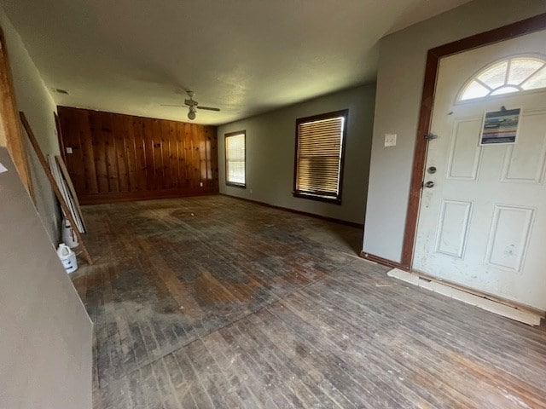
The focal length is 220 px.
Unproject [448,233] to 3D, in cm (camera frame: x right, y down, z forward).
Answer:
(169, 28, 213)

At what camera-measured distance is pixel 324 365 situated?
1.27m

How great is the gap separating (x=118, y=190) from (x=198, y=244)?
4603 mm

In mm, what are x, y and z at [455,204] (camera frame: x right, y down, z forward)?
(1712, 4, 2076)

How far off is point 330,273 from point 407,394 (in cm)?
125

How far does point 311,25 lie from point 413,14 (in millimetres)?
890

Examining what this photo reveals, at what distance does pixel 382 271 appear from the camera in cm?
243

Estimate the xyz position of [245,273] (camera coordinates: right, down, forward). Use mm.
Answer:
(-294, 728, 2342)

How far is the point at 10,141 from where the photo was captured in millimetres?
1727

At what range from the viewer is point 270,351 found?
136 cm

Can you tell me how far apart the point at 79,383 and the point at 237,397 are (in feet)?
2.36

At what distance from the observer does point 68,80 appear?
3561 millimetres

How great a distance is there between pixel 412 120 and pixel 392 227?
1142 millimetres

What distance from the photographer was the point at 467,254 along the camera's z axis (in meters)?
2.04

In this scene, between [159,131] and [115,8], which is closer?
[115,8]

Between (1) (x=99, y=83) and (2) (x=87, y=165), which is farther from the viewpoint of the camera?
(2) (x=87, y=165)

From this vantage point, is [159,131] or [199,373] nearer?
[199,373]

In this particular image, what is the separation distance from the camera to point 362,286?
2117mm

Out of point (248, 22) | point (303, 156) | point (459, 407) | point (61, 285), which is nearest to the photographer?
point (459, 407)

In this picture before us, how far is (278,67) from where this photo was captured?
9.82 ft

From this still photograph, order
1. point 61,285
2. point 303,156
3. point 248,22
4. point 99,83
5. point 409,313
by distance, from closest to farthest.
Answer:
1. point 61,285
2. point 409,313
3. point 248,22
4. point 99,83
5. point 303,156

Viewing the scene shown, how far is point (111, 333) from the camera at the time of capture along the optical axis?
1483mm

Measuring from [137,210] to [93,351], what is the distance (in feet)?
14.9
